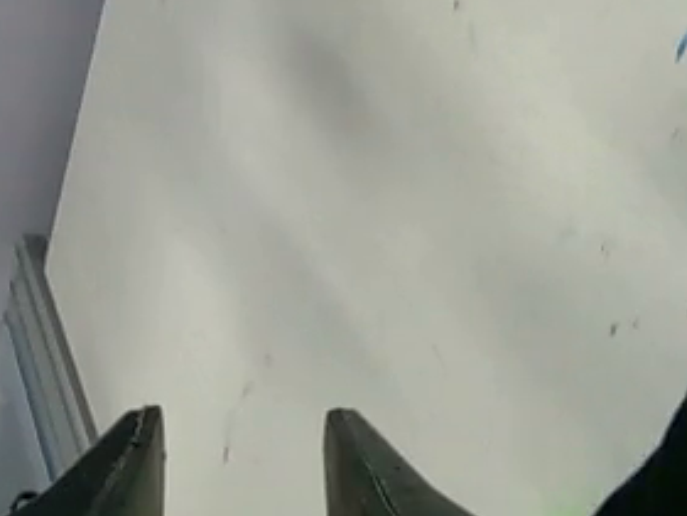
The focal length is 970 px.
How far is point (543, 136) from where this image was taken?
0.240 m

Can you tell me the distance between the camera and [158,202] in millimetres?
449

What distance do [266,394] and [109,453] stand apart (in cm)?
25.5

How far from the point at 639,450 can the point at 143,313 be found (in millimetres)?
298

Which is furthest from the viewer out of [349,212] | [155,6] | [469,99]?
[155,6]

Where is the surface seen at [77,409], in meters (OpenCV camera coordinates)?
(-0.153, 0.086, 0.544)

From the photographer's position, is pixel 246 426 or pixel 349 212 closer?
pixel 349 212

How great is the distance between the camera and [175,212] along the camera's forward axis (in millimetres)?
432

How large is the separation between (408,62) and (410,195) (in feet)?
0.127

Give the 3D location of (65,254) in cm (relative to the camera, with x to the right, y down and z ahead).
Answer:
(-17.0, -0.2, 57.7)

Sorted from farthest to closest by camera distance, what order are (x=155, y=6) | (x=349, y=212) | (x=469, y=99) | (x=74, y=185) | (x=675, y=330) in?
1. (x=74, y=185)
2. (x=155, y=6)
3. (x=349, y=212)
4. (x=469, y=99)
5. (x=675, y=330)

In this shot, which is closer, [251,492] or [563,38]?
[563,38]

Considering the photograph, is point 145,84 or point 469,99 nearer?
point 469,99

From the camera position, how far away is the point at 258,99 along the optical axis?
0.361 m

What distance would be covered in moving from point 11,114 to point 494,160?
425mm

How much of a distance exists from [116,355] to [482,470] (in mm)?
285

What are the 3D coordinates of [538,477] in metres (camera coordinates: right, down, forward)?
(0.047, 0.054, 0.243)

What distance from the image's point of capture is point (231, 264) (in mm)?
385

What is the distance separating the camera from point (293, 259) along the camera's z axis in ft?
1.127

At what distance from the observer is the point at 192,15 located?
1.351 ft

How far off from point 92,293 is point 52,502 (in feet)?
1.493

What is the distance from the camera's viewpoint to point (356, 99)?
0.307 m

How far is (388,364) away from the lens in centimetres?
29.6
